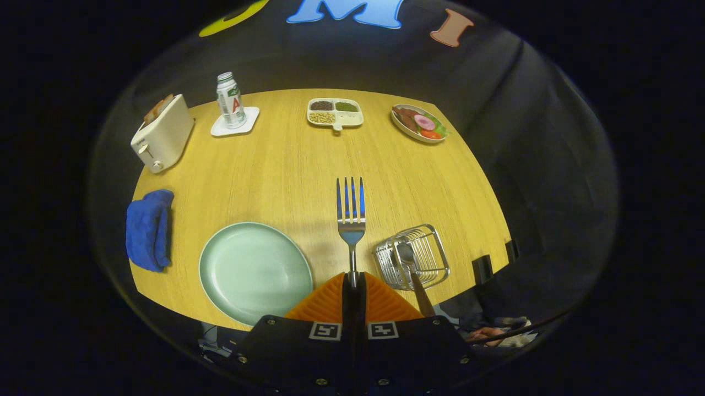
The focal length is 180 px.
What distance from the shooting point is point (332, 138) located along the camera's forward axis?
42.2 centimetres

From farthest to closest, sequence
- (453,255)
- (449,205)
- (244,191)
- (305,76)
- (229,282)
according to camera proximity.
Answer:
(305,76) → (449,205) → (453,255) → (244,191) → (229,282)

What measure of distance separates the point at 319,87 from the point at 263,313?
78.2 centimetres

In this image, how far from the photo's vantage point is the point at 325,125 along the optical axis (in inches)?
16.67

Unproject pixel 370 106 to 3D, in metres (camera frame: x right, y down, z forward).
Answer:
(0.045, -0.382, 0.541)

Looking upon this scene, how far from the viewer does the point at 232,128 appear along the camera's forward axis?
34.8 centimetres

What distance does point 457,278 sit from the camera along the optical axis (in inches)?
12.35

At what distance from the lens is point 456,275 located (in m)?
0.32

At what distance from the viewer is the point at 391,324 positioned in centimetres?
6.3

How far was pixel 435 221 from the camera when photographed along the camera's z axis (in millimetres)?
372

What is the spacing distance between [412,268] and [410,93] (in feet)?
2.50

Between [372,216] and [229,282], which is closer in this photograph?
[229,282]

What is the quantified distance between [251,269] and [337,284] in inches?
8.13

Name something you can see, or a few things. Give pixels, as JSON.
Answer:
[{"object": "wire cutlery holder", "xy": [414, 263]}, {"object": "fork", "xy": [351, 220]}]

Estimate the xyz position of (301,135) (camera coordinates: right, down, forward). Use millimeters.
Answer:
(-143, -189, 403)

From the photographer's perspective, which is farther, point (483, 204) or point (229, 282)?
point (483, 204)

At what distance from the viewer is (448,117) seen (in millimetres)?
749

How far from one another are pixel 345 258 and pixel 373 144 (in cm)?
33.0
